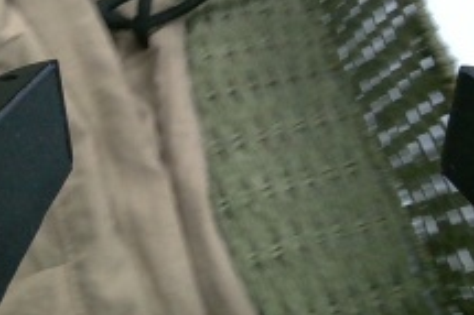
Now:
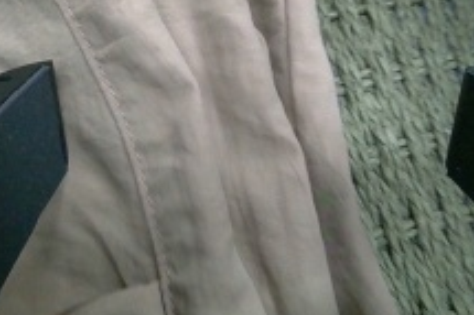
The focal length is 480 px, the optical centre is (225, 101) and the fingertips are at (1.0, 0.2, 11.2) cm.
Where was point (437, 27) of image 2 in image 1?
[287, 100]
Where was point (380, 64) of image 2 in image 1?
[246, 129]
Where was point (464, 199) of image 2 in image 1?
[315, 225]
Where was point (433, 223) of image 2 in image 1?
[292, 245]
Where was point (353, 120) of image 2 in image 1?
[229, 169]
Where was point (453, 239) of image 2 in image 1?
[308, 255]
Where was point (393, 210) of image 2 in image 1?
[262, 236]
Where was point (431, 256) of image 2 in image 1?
[292, 270]
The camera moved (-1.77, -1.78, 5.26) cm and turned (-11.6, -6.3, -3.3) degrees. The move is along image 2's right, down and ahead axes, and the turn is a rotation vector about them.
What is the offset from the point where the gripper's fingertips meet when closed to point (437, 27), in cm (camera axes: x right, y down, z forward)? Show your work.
Match in image 1: (287, 100)
Lens distortion: small
With the camera's turn undone = (287, 100) rotated by (11.6, 6.3, 3.3) degrees = (347, 6)
Disparity in x = 347 - 437 = -90 px
Pixels from centre = 347 - 225 = 122 px
Depth = (focal length * move right - pixels from centre * move ahead) / disparity = (480 * (-1.77) - 122 * 5.26) / (-90) = (-849.6 - 641.72) / (-90) = -1491.32 / (-90) = 16.6 cm
Right of the camera = (x - centre x) * depth / focal length = (437 - 225) * 16.6 / 480 = 7.3 cm
Down from the camera = (y - centre y) * depth / focal length = (27 - 101) * 16.6 / 480 = -2.6 cm
From the fingertips = (right, down, depth) - fingertips = (7.3, -2.6, 16.6) - (1.0, 0.2, 11.2) = (6.3, -2.8, 5.4) cm
If I closed now, would that point be between the fingertips? no
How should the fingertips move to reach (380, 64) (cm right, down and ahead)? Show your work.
Match in image 1: (246, 129)
Lens distortion: small
With the camera's turn undone = (246, 129) rotated by (11.6, 6.3, 3.3) degrees = (301, 34)
Disparity in x = 301 - 380 = -79 px
Pixels from centre = 301 - 225 = 76 px
Depth = (focal length * move right - pixels from centre * move ahead) / disparity = (480 * (-1.77) - 76 * 5.26) / (-79) = (-849.6 - 399.76) / (-79) = -1249.36 / (-79) = 15.8 cm
Right of the camera = (x - centre x) * depth / focal length = (380 - 225) * 15.8 / 480 = 5.1 cm
Down from the camera = (y - centre y) * depth / focal length = (64 - 101) * 15.8 / 480 = -1.2 cm
From the fingertips = (right, down, depth) - fingertips = (5.1, -1.2, 15.8) - (1.0, 0.2, 11.2) = (4.1, -1.4, 4.6) cm
If I closed now, would that point be between the fingertips? no
